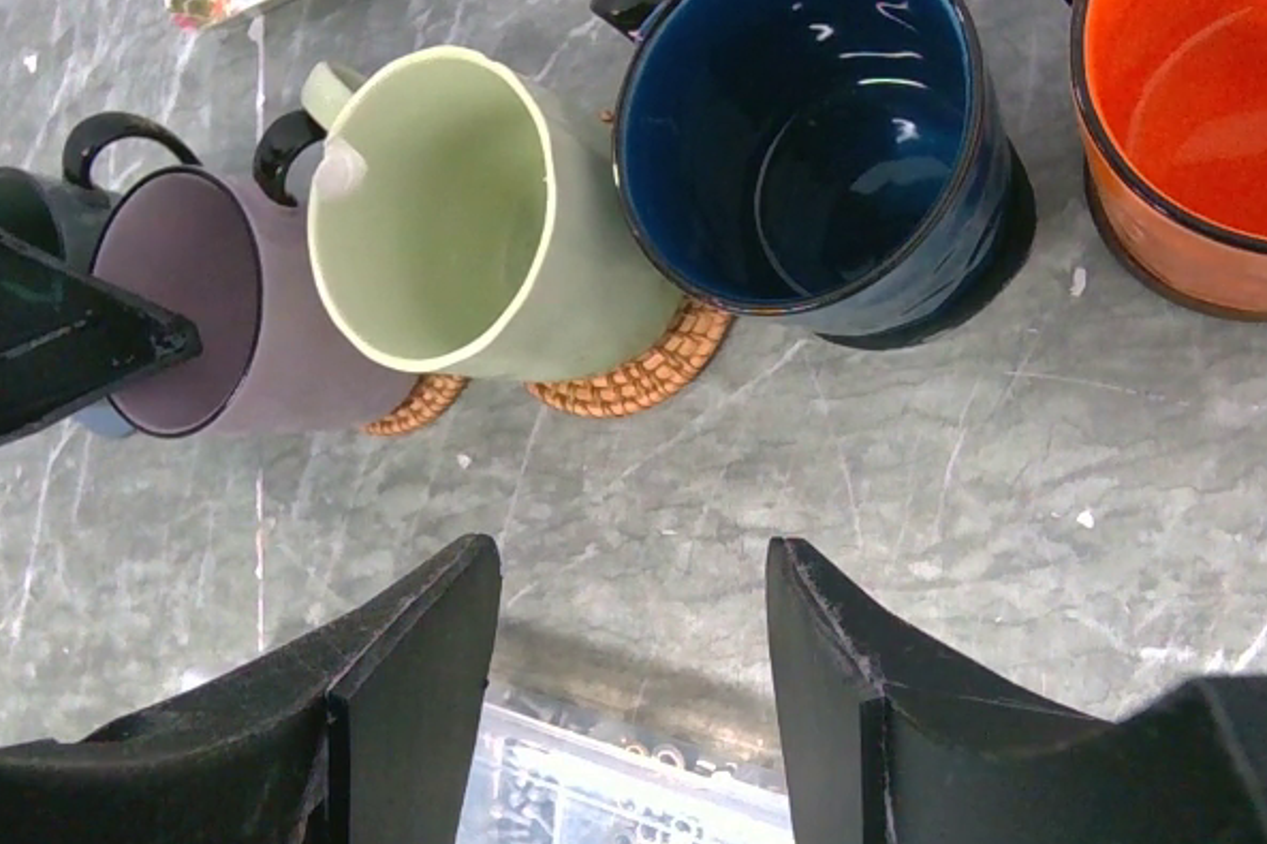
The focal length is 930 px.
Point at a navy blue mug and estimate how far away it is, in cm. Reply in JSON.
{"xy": [821, 178], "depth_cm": 29.0}
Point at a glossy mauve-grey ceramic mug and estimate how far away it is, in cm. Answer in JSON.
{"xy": [206, 248], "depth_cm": 32.9}
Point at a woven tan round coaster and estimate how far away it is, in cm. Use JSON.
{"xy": [646, 381], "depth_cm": 32.0}
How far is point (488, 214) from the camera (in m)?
0.32
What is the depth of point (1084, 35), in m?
0.18
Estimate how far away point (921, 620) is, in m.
0.28
